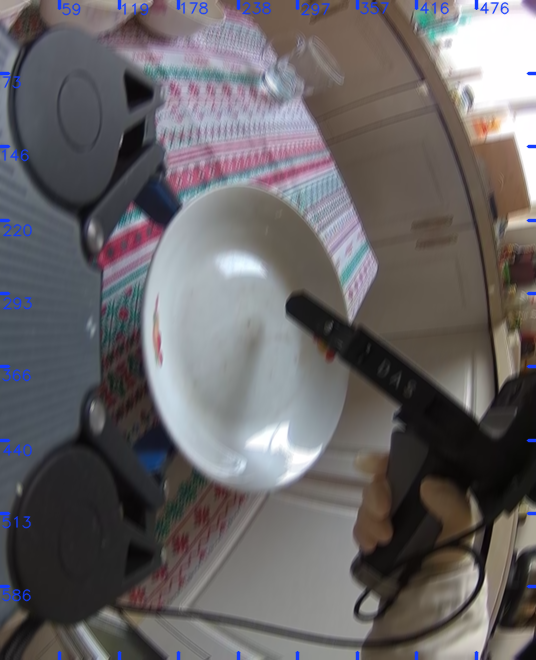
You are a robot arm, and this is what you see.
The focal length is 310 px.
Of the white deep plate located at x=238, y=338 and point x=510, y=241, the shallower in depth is the white deep plate located at x=238, y=338.
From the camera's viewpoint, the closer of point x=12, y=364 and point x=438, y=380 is point x=12, y=364.
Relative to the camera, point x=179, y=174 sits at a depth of 221 millimeters.
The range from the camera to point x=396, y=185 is 824 millimeters.
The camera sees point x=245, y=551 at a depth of 636 millimeters.
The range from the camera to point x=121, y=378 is 173 millimeters.
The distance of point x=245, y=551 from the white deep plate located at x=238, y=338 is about 727 millimeters.
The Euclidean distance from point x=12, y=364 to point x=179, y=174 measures 225 millimeters.
